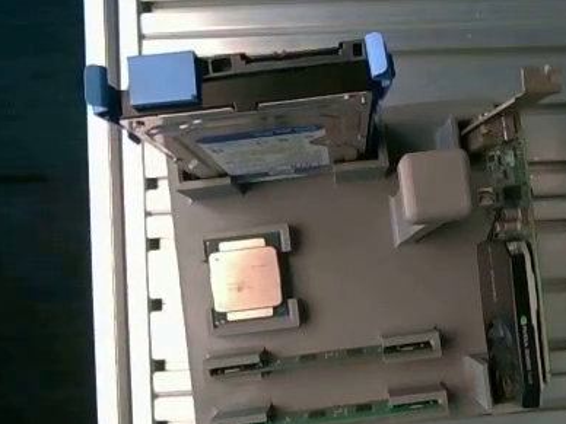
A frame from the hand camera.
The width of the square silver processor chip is 1.7 inches.
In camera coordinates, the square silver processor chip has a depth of 14.0 inches.
